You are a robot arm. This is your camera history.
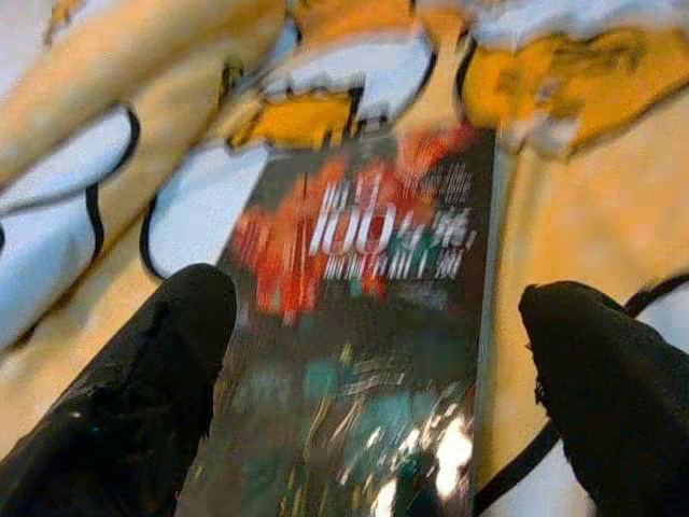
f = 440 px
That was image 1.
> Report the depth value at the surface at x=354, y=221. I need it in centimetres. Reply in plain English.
The camera's distance to the surface at x=354, y=221 comes out to 20.5 centimetres.
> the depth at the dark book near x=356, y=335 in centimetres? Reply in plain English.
The range from the camera to the dark book near x=356, y=335 is 16.8 centimetres.
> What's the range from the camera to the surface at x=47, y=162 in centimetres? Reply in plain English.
Measured from the camera, the surface at x=47, y=162 is 24.7 centimetres away.
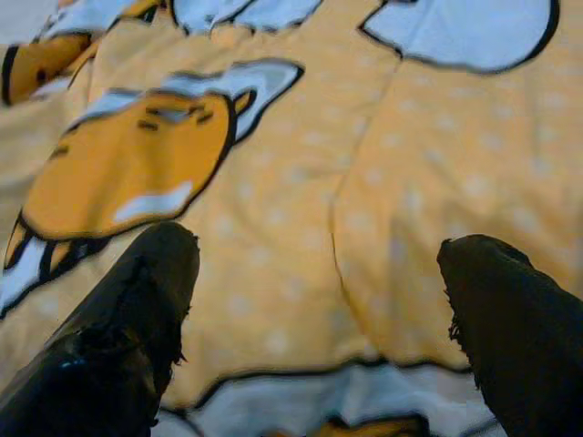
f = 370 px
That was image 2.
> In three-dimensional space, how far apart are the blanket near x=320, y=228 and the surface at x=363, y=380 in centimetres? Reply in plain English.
The estimated distance from the surface at x=363, y=380 to the blanket near x=320, y=228 is 7.4 centimetres.
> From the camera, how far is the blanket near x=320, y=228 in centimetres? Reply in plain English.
The camera is separated from the blanket near x=320, y=228 by 17.9 centimetres.
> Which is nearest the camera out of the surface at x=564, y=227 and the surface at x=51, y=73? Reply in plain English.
The nearer to the camera, of the surface at x=564, y=227 and the surface at x=51, y=73, is the surface at x=564, y=227.
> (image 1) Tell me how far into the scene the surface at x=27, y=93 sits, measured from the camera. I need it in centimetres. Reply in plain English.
The camera is separated from the surface at x=27, y=93 by 26.3 centimetres.
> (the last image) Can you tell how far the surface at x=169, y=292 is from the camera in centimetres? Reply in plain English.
From where the picture was taken, the surface at x=169, y=292 is about 7.9 centimetres away.
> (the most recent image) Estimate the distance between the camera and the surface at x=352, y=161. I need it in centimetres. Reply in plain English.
Measured from the camera, the surface at x=352, y=161 is 19.7 centimetres away.
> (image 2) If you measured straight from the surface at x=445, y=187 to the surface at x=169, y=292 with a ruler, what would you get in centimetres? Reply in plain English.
Measured in 3D, the distance from the surface at x=445, y=187 to the surface at x=169, y=292 is 13.9 centimetres.
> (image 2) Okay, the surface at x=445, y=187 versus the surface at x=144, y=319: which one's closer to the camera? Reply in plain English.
Looking at the surface at x=445, y=187 and the surface at x=144, y=319, what sits nearer the lens is the surface at x=144, y=319.
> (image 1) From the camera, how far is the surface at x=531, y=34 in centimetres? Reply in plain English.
Looking through the camera, the surface at x=531, y=34 is about 26.2 centimetres away.
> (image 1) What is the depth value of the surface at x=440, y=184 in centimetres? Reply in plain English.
Along the camera's viewing axis, the surface at x=440, y=184 is 20.1 centimetres out.
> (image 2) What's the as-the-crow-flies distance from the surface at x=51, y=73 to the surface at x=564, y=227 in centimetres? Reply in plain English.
The surface at x=51, y=73 and the surface at x=564, y=227 are 39.6 centimetres apart.
